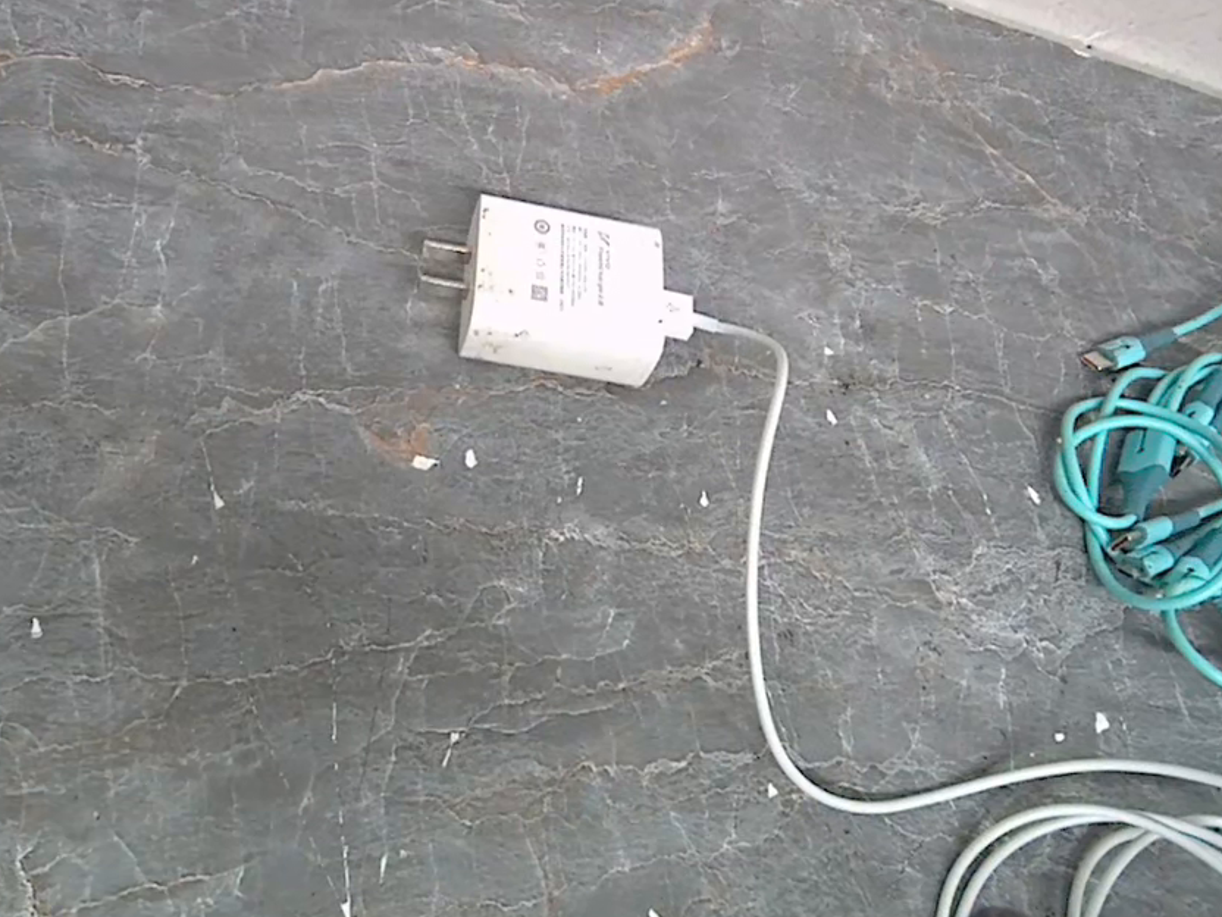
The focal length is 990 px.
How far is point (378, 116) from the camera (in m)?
0.342
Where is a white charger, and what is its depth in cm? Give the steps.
Pixel: (567, 301)
Edge pixels: (544, 371), (572, 212)
Apparent span = √((572 - 544)² + (371 - 212)²) = 161 px
True span ≈ 4.7 cm
Depth = focal length × true span / apparent span = 990 × 4.7 / 161 = 28.9 cm
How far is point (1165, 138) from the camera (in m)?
0.428
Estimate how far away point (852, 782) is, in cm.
27.1
